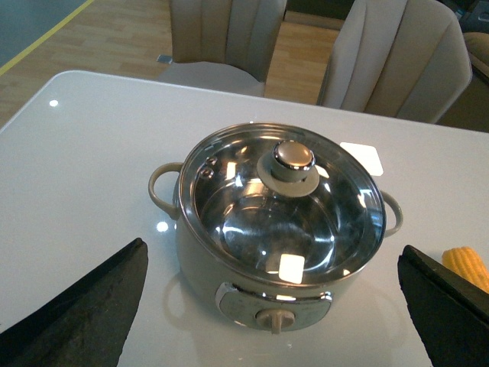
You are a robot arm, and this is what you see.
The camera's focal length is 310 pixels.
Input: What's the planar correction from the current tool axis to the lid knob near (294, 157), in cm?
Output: Right 4.2 cm; down 5.7 cm.
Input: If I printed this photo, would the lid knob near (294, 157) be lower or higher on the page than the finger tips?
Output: Higher.
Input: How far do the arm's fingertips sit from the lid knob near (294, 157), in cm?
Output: ~21.4 cm.
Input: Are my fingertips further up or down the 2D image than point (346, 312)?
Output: Up.
